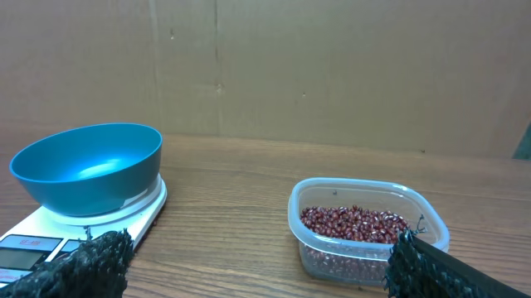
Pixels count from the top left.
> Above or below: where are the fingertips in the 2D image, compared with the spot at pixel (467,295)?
The fingertips appear above the spot at pixel (467,295) in the 2D image.
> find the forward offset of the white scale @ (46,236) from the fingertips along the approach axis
167mm forward.
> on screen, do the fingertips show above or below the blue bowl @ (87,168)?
The fingertips appear below the blue bowl @ (87,168) in the shot.
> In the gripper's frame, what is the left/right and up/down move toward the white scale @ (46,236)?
Go 254mm left and 152mm down.
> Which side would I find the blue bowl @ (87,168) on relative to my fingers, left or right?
Left!
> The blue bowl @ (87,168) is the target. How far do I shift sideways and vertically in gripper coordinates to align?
It's 266mm left and 124mm down.
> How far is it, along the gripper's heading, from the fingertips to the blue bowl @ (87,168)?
278mm along the approach axis.
